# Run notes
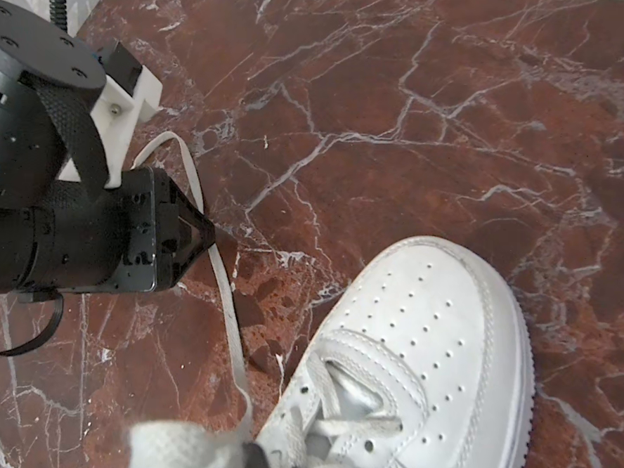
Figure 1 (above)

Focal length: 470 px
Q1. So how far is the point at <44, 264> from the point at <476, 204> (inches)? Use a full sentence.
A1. In the real scene, the point at <44, 264> and the point at <476, 204> are separated by 9.4 in, point to point.

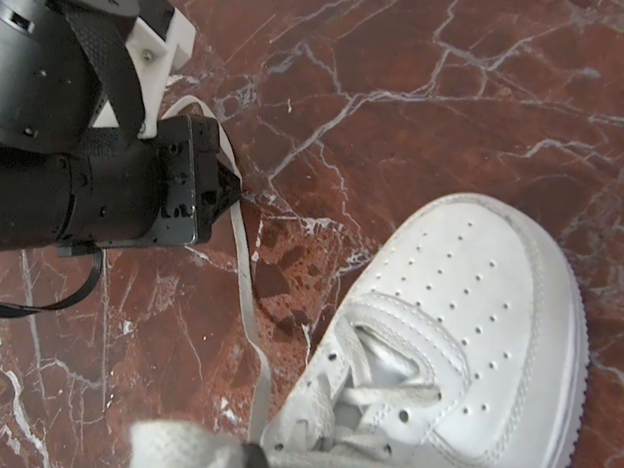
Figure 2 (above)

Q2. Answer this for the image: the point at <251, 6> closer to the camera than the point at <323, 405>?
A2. No.

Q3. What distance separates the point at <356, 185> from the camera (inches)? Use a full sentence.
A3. The range from the camera to the point at <356, 185> is 12.2 in.

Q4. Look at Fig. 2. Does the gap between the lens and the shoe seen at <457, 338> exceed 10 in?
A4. No.

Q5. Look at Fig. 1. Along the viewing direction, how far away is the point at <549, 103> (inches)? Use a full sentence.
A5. The estimated depth of the point at <549, 103> from the camera is 11.8 in.

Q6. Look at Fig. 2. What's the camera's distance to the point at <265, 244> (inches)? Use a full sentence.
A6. Measured from the camera, the point at <265, 244> is 12.8 in away.

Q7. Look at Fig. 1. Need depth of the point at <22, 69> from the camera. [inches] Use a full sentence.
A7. The distance between the lens and the point at <22, 69> is 5.7 in.

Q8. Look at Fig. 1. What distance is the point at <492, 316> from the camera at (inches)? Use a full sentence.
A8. The range from the camera to the point at <492, 316> is 9.0 in.

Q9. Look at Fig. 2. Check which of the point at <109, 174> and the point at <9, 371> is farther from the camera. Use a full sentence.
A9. Between the point at <109, 174> and the point at <9, 371>, the object deeper in the scene is the point at <9, 371>.

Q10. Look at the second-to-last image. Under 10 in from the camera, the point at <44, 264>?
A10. Yes.

